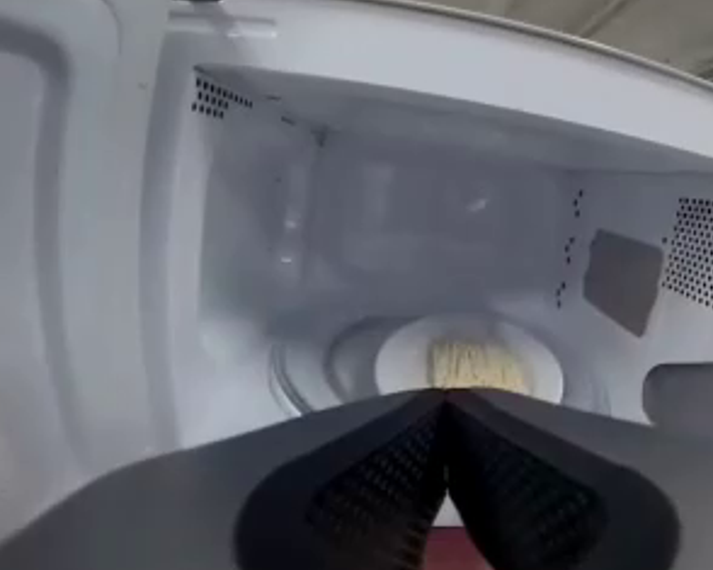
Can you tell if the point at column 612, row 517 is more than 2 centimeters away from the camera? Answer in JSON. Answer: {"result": true}
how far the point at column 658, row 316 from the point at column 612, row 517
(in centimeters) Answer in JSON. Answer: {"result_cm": 21.8}
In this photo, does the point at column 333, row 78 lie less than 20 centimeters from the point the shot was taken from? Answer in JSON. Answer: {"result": true}
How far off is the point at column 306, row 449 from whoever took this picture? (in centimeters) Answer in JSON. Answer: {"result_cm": 7.9}
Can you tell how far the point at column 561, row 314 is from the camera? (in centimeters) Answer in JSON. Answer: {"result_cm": 34.1}
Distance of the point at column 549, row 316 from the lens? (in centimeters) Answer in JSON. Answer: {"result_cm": 36.2}
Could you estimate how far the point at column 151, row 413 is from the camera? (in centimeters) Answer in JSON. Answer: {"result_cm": 15.8}
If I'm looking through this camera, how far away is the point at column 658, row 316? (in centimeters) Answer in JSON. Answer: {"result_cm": 19.9}
